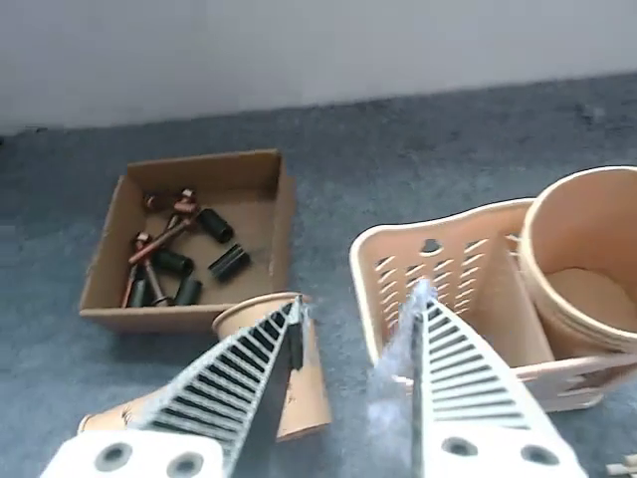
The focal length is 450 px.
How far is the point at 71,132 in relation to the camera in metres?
0.540

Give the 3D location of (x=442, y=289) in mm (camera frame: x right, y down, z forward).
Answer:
(75, 30, 272)

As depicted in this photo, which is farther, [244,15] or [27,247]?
[27,247]

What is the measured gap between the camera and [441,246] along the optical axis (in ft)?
0.752

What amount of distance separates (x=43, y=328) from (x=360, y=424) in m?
0.297

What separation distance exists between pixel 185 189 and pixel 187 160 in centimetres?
3.6

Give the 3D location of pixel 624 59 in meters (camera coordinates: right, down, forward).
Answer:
(0.292, -0.172, 0.427)

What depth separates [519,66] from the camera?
44.2cm

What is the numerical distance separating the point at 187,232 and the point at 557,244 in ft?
1.039

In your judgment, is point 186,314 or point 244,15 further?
point 244,15

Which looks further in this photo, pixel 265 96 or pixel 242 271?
pixel 265 96

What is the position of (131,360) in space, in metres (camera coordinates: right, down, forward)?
(-0.155, 0.101, 0.375)

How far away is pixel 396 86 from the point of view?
1.535 feet

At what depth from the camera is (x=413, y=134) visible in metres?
0.445

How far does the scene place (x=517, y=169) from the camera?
40.3 cm

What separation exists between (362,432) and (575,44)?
1.286ft

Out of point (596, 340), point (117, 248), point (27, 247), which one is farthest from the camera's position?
point (27, 247)

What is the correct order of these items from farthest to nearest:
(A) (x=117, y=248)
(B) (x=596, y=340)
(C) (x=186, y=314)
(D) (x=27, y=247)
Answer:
1. (D) (x=27, y=247)
2. (A) (x=117, y=248)
3. (C) (x=186, y=314)
4. (B) (x=596, y=340)

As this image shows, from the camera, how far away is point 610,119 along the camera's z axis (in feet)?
1.351

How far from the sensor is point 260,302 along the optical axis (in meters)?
0.303

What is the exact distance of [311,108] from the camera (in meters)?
0.489

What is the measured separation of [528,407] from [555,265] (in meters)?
0.196

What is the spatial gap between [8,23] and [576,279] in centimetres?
52.1
